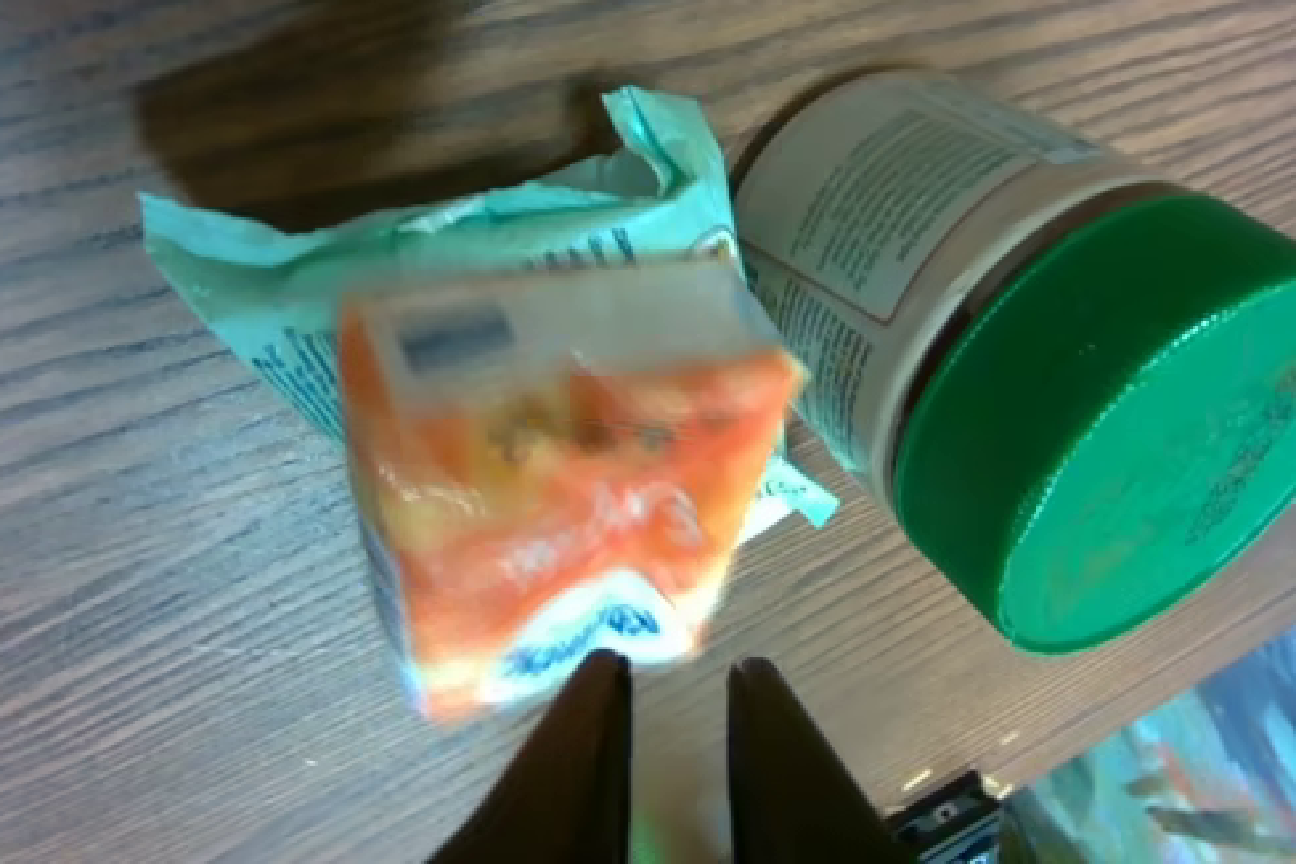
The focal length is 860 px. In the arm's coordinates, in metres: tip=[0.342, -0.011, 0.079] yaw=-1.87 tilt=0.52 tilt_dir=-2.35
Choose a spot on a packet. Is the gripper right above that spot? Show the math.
Packet: at (565, 435)
Going straight down, the gripper lands at: (603, 546)
Gap right in the picture: about -0.002 m
Gap up in the picture: about 0.017 m
Picture right, in the arm's axes = (cos(yaw), sin(yaw)) = (cos(-1.87), sin(-1.87)) = (-0.295, -0.956)
Picture up, in the arm's axes = (-sin(yaw), cos(yaw)) = (0.956, -0.295)
Move = gap right * picture right + gap up * picture up = -0.002 * (-0.295, -0.956) + 0.017 * (0.956, -0.295) = (0.017, -0.003) m
New position = tip + move = (0.342, -0.011) + (0.017, -0.003) = (0.359, -0.014) m
Distance to move = sqrt(0.017^2 + (-0.003)^2) = 0.017 m
Lined up (within 0.02 m)? 0.017 < 0.02, so yes
